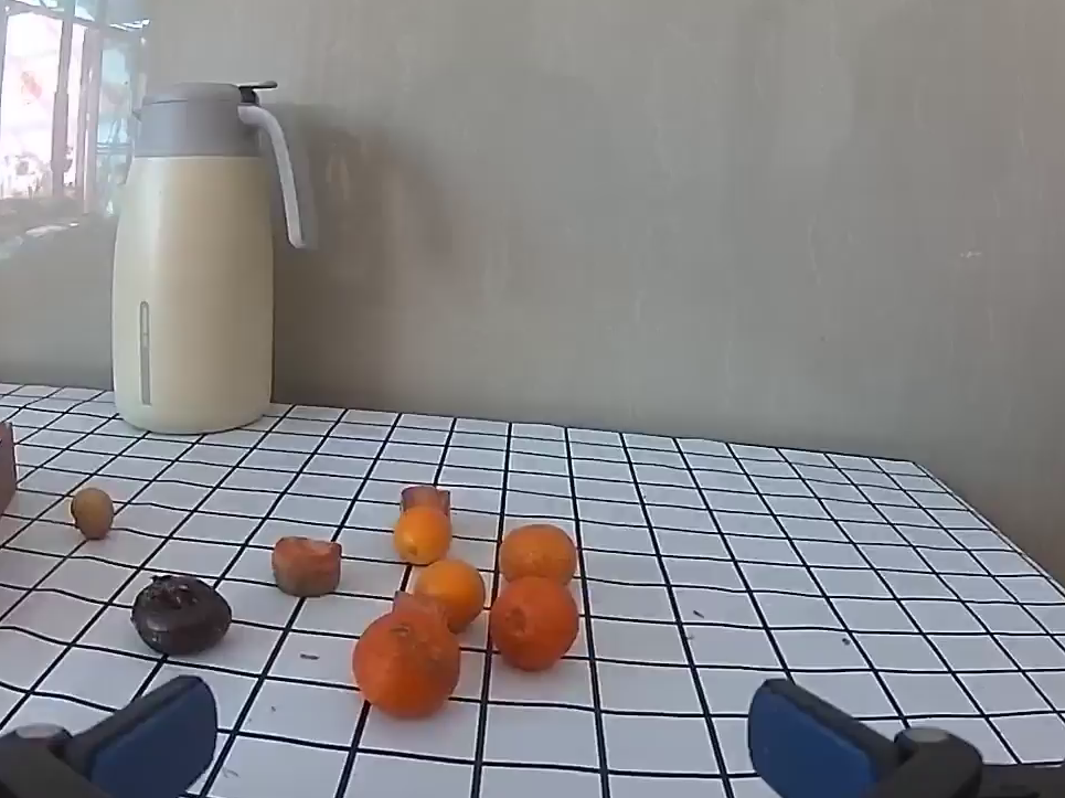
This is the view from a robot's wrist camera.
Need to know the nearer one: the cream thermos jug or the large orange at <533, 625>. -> large orange
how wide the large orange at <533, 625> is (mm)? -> 39
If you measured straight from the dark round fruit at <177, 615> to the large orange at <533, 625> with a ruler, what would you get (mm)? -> 156
